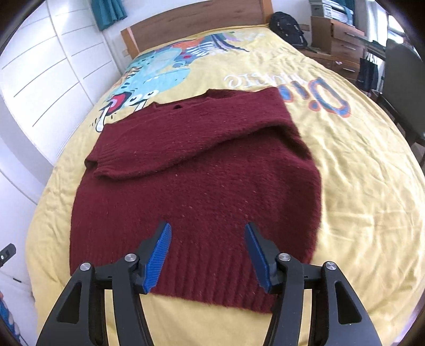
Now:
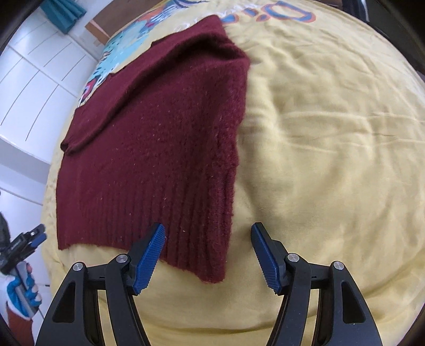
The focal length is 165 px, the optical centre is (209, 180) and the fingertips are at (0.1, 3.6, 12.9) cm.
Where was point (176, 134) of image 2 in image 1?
[265, 217]
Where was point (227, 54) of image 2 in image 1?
[298, 149]
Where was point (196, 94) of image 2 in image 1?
[280, 185]
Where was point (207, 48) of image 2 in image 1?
[277, 132]
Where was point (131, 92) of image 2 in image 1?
[205, 151]
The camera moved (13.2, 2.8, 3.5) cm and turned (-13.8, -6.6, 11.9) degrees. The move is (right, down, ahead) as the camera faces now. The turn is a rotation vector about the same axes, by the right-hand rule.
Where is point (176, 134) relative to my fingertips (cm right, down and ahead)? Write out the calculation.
Same point in image 1: (265, 217)
Lens distortion: small
With the camera's turn undone = (265, 217) rotated by (13.8, 6.6, -11.9) degrees = (289, 163)
Parallax in x = 289 - 176 = 113 px
Pixels from centre = 289 - 209 = 80 px
Depth = (focal length · move right - pixels from centre · move ahead) / parallax = (165 · 13.2 - 80 · 3.5) / 113 = (2178 - 280) / 113 = 1898 / 113 = 16.8 cm
Right of the camera ≈ -3.6 cm
Down from the camera ≈ -4.9 cm
From the fingertips = (right, down, depth) - fingertips = (-3.6, -4.9, 16.8) - (0.1, 3.6, 12.9) = (-3.7, -8.5, 3.9) cm
Between the fingers? no
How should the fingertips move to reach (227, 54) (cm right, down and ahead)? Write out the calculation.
Same point in image 1: (298, 149)
Lens distortion: too large to triangulate
Depth ≈ 16.4 cm
Right of the camera ≈ 2.2 cm
Down from the camera ≈ -16.1 cm
From the fingertips = (right, down, depth) - fingertips = (2.2, -16.1, 16.4) - (0.1, 3.6, 12.9) = (2.1, -19.7, 3.5) cm
Between the fingers? no
